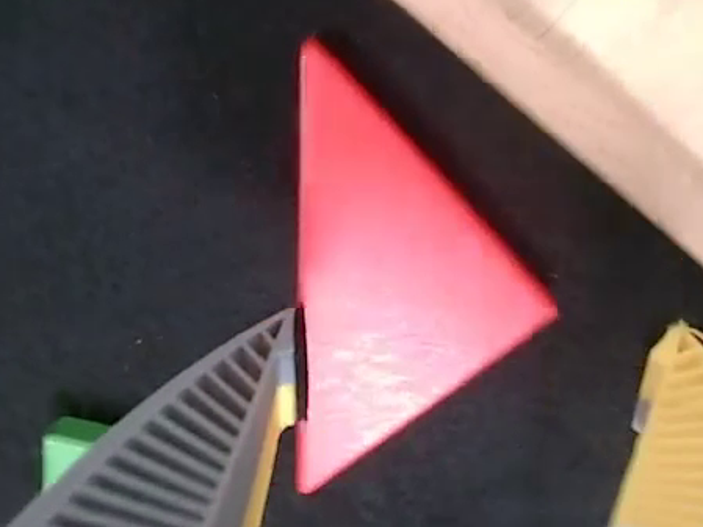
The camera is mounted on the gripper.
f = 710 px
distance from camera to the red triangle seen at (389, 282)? Judging by eye, the red triangle seen at (389, 282) is 13.5 cm from the camera.
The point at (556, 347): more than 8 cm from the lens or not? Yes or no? yes
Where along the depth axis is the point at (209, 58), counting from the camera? The point at (209, 58) has a depth from the camera of 12.8 cm.
